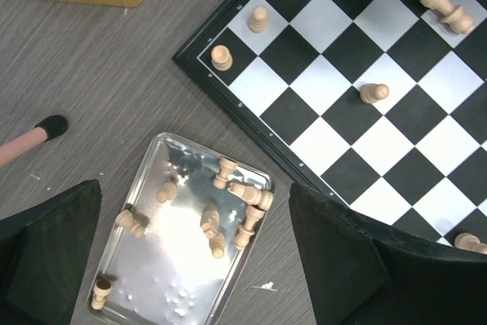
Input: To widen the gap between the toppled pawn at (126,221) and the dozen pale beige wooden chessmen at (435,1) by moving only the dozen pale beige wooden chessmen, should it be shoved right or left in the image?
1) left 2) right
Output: 2) right
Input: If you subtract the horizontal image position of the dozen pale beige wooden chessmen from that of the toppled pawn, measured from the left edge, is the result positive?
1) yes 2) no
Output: 2) no
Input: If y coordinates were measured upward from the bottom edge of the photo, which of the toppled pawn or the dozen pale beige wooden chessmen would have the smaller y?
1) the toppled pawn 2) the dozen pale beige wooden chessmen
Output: 1) the toppled pawn
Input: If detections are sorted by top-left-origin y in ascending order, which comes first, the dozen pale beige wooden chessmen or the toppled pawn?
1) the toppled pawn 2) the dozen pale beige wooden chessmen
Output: 2) the dozen pale beige wooden chessmen
